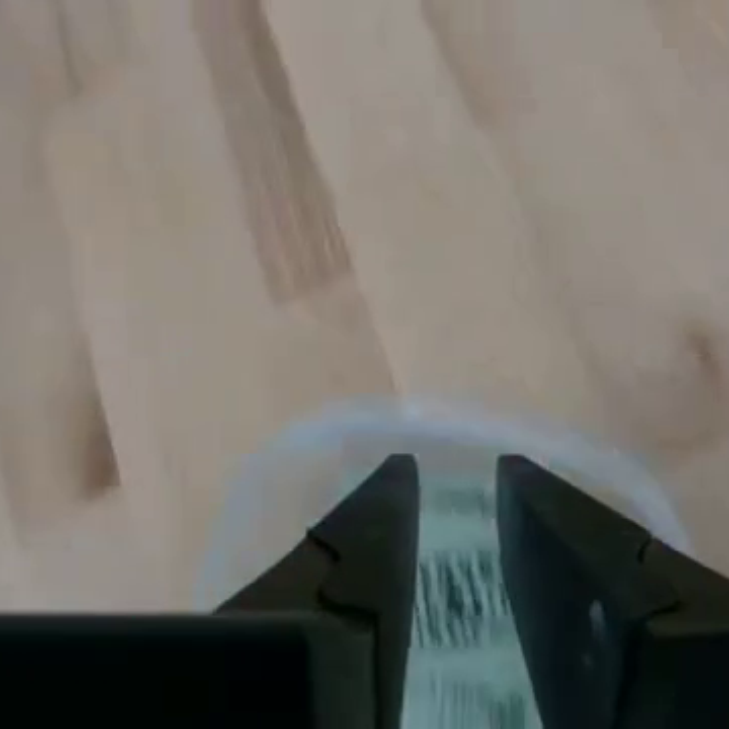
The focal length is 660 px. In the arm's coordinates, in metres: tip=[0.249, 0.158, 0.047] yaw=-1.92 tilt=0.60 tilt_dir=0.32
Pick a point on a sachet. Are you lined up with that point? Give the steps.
Sachet: at (452, 588)
Spot straight below the gripper: (522, 466)
Gap right in the picture ≈ -0.016 m
Gap up in the picture ≈ -0.029 m
Picture right, in the arm's axes = (cos(yaw), sin(yaw)) = (cos(-1.92), sin(-1.92)) = (-0.342, -0.940)
Picture up, in the arm's axes = (-sin(yaw), cos(yaw)) = (0.940, -0.342)
Move = gap right × picture right + gap up × picture up = -0.016 × (-0.342, -0.940) + (-0.029) × (0.940, -0.342) = (-0.022, 0.025) m
New position = tip + move = (0.249, 0.158) + (-0.022, 0.025) = (0.227, 0.183) m
Distance to move = √((-0.022)² + 0.025²) = 0.033 m
Lined up (within 0.02 m)? 0.033 ≥ 0.02, so no
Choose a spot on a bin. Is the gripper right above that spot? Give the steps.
Bin: at (408, 438)
Spot straight below the gripper: (522, 466)
Gap right in the picture ≈ -0.030 m
Gap up in the picture ≈ 0.007 m
Picture right, in the arm's axes = (cos(yaw), sin(yaw)) = (cos(-1.92), sin(-1.92)) = (-0.342, -0.940)
Picture up, in the arm's axes = (-sin(yaw), cos(yaw)) = (0.940, -0.342)
Move = gap right × picture right + gap up × picture up = -0.030 × (-0.342, -0.940) + 0.007 × (0.940, -0.342) = (0.017, 0.026) m
New position = tip + move = (0.249, 0.158) + (0.017, 0.026) = (0.266, 0.184) m
Distance to move = √(0.017² + 0.026²) = 0.031 m
Lined up (within 0.02 m)? 0.031 ≥ 0.02, so no
